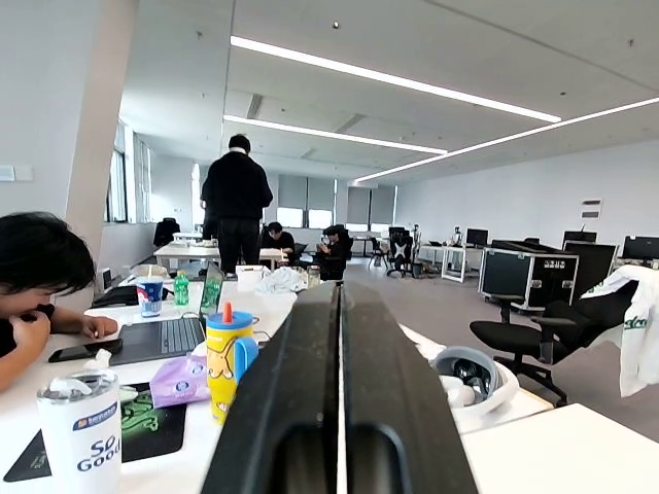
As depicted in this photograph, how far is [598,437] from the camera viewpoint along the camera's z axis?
586 mm

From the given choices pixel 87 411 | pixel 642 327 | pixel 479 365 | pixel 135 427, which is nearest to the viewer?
pixel 87 411

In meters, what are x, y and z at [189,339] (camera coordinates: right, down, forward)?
(-0.452, 0.214, 0.965)

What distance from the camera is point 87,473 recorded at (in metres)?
0.39

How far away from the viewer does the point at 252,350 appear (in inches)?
21.35

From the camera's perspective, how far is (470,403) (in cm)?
61.9

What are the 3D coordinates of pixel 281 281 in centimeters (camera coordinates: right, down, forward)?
(-30.9, 6.7, 175.6)

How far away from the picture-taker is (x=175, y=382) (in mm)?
637

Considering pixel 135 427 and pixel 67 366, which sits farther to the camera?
pixel 67 366

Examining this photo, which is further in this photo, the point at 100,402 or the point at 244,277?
the point at 244,277

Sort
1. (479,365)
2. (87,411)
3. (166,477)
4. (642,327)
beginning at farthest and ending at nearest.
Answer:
1. (642,327)
2. (479,365)
3. (166,477)
4. (87,411)

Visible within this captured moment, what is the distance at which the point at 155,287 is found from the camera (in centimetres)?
117.5

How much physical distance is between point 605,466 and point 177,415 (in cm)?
76.8

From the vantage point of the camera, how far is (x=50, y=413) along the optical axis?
367 mm

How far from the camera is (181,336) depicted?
0.99 m

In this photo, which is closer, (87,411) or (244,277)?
(87,411)

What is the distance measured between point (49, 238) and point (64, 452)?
568 millimetres

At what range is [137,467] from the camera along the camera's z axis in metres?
0.48

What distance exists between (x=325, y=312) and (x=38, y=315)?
1009mm

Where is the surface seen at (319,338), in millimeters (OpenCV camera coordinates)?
(-4, 15, 69)

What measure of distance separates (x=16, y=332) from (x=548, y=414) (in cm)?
118.2

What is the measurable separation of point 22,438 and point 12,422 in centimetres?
7.1

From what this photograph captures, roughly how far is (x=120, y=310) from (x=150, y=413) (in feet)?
2.55
